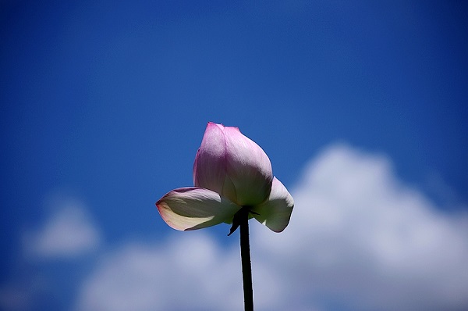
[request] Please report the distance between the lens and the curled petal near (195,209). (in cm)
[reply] 76.7 centimeters
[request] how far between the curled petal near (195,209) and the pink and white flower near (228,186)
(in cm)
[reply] 4.7 centimeters
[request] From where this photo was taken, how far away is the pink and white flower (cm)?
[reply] 75.9 centimeters
